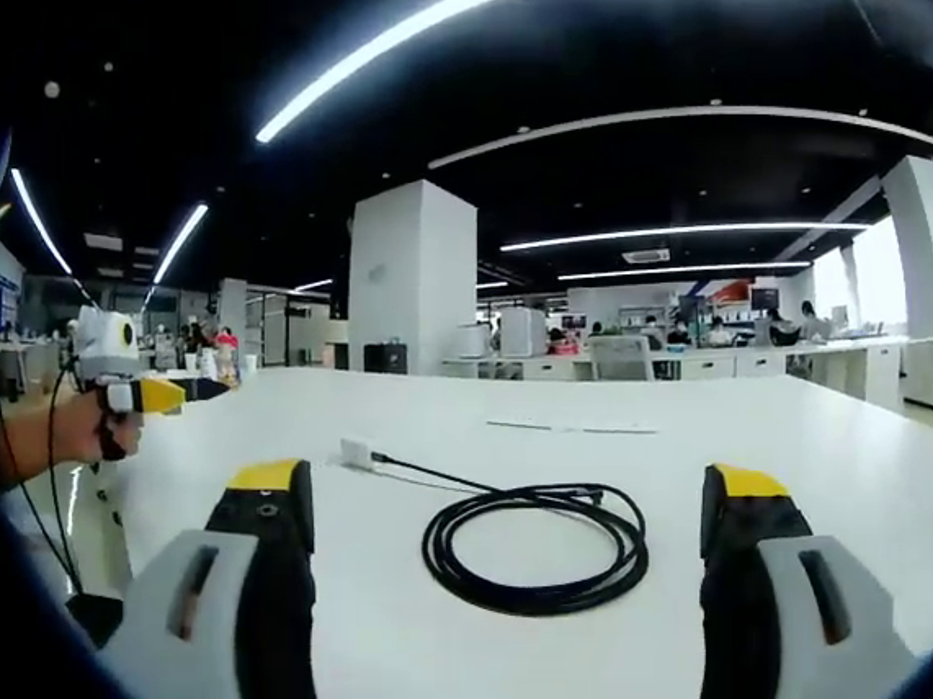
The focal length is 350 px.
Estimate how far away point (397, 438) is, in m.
0.502
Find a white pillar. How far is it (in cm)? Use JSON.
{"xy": [412, 265], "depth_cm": 326.9}
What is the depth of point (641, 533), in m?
0.193
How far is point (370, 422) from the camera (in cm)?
60.0
